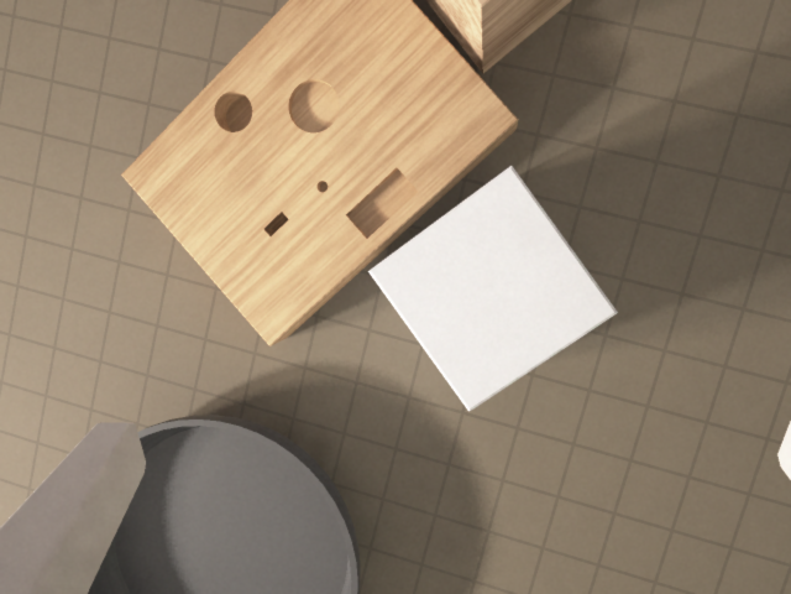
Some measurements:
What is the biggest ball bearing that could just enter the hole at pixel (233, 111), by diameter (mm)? 16
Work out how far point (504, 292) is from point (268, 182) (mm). 108
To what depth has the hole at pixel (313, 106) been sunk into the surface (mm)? 4
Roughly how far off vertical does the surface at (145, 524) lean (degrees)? 90
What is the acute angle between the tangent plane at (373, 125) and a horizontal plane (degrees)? 0
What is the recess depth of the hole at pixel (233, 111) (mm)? 12
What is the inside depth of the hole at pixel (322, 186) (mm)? 5
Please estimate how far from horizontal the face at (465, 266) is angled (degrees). 0
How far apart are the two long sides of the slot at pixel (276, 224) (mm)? 5
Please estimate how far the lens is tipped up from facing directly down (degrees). 10
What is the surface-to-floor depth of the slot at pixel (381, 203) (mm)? 5
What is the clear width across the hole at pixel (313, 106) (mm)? 21
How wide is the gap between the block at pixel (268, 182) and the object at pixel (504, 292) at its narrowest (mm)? 7
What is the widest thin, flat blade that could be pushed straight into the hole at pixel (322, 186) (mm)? 5
